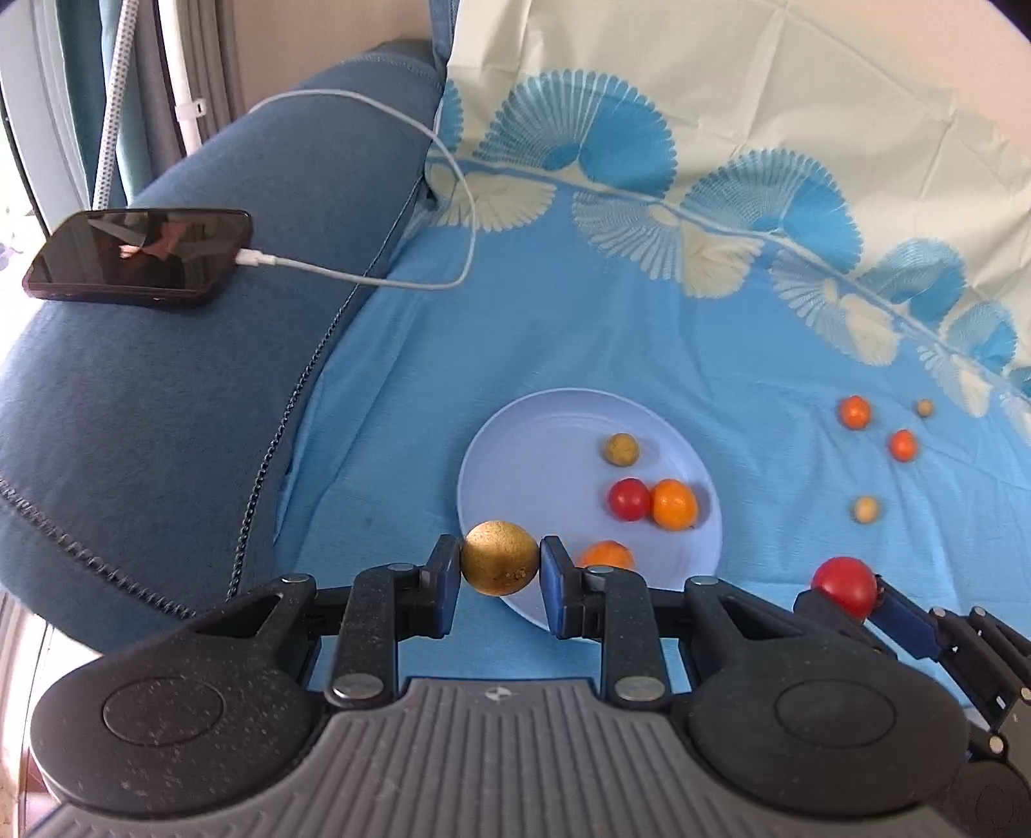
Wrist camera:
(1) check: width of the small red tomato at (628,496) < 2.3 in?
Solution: yes
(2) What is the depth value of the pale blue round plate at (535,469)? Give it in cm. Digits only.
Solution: 36
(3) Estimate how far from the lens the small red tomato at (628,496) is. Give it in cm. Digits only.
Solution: 34
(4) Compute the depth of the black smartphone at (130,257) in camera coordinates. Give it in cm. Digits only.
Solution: 20
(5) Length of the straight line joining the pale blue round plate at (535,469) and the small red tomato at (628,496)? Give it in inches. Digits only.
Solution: 3
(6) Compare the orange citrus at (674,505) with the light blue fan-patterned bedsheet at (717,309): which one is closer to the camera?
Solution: orange citrus
